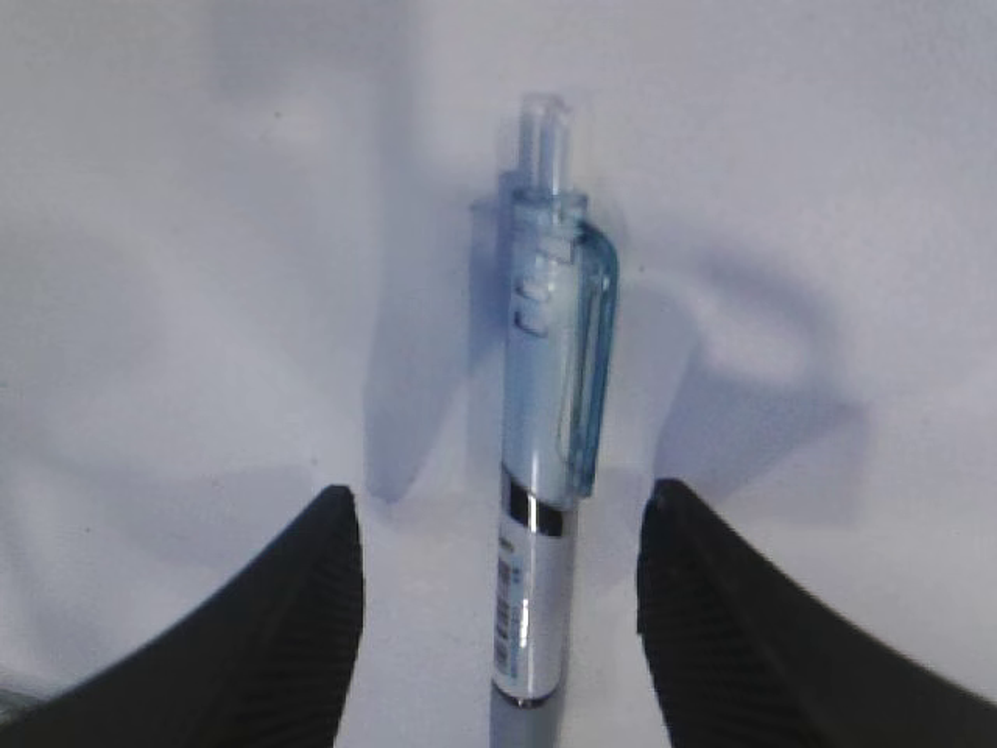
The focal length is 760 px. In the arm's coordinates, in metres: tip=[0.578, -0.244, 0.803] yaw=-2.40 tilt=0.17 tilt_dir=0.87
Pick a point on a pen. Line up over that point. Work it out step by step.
Pen: pixel (563, 289)
Spot straight below the gripper: (496, 496)
Gap right in the picture ≈ 0.008 m
Gap up in the picture ≈ 0.036 m
Picture right, in the arm's axes = (cos(yaw), sin(yaw)) = (cos(-2.40), sin(-2.40)) = (-0.737, -0.675)
Picture up, in the arm's axes = (-sin(yaw), cos(yaw)) = (0.675, -0.737)
Move = gap right * picture right + gap up * picture up = 0.008 * (-0.737, -0.675) + 0.036 * (0.675, -0.737) = (0.018, -0.032) m
New position = tip + move = (0.578, -0.244) + (0.018, -0.032) = (0.596, -0.276) m
Length of the move = sqrt(0.018^2 + (-0.032)^2) = 0.037 m
Already lined up (within 0.02 m)? 0.037 >= 0.02, so no
